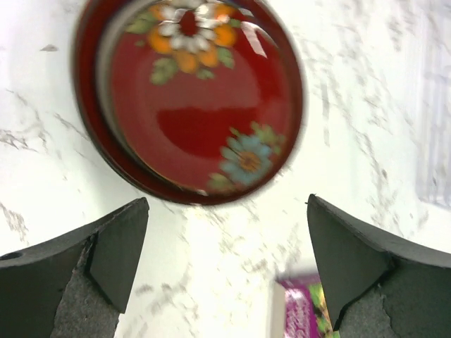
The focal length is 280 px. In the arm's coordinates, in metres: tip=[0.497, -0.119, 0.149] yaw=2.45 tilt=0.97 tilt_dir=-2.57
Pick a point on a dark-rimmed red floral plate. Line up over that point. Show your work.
Dark-rimmed red floral plate: at (197, 98)
Going straight down, the gripper lands at: (189, 196)
Gap right in the image ≈ 0.008 m
Gap up in the image ≈ 0.079 m
Image right, in the arm's axes = (cos(yaw), sin(yaw)) = (cos(2.45), sin(2.45)) = (-0.770, 0.638)
Image up, in the arm's axes = (-sin(yaw), cos(yaw)) = (-0.638, -0.770)
Move = gap right * image right + gap up * image up = 0.008 * (-0.770, 0.638) + 0.079 * (-0.638, -0.770) = (-0.057, -0.056) m
New position = tip + move = (0.497, -0.119) + (-0.057, -0.056) = (0.440, -0.175) m
Length of the move = sqrt((-0.057)^2 + (-0.056)^2) = 0.080 m
Lined up to begin with (within 0.02 m)? 0.080 >= 0.02, so no
